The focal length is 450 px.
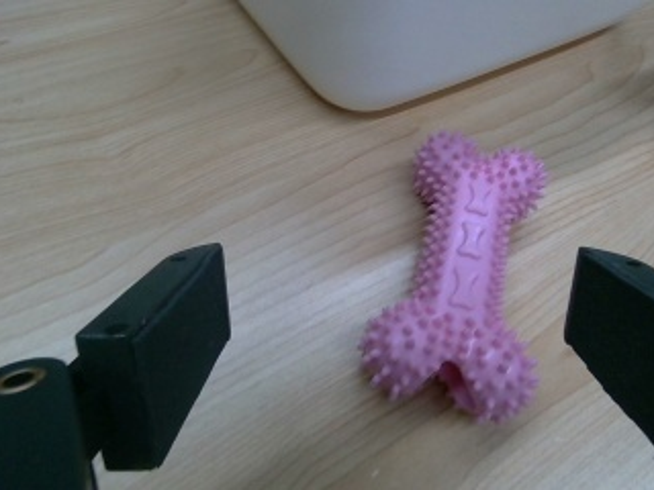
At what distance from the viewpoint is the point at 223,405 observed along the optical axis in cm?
15.6

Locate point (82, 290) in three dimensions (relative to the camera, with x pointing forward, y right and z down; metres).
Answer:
(0.176, -0.094, 0.018)

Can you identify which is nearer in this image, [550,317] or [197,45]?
[550,317]

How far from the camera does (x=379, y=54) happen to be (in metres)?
0.187

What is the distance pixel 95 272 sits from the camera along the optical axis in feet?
0.592

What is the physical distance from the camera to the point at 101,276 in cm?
18.0

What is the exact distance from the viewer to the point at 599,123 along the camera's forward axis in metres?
0.240

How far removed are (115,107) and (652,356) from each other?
9.43 inches

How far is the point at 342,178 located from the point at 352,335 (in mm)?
78

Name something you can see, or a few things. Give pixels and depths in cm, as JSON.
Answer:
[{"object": "bone", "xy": [462, 266], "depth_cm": 15.5}]

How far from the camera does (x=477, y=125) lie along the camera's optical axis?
0.234m

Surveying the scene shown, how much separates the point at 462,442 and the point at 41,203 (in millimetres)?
194

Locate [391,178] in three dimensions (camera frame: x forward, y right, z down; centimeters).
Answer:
(21.2, 3.1, -3.2)

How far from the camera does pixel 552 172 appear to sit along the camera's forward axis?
0.219 m

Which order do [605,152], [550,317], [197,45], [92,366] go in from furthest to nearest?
1. [197,45]
2. [605,152]
3. [550,317]
4. [92,366]

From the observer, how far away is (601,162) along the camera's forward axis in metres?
0.224

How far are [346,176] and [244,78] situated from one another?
8.5cm

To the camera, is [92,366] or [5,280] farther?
[5,280]
